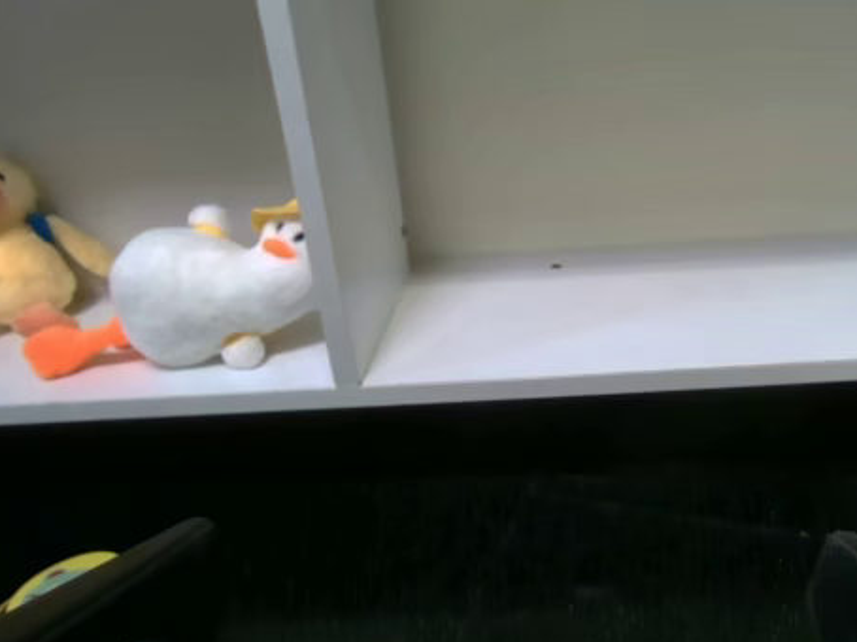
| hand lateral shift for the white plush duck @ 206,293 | 0.164 meters to the left |
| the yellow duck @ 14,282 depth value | 0.381 meters |
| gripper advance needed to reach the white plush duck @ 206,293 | 0.213 meters |
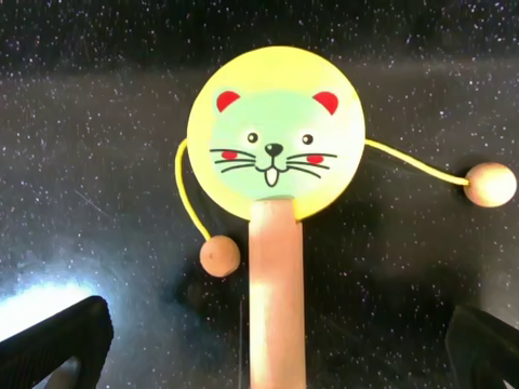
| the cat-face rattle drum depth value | 0.089 meters |
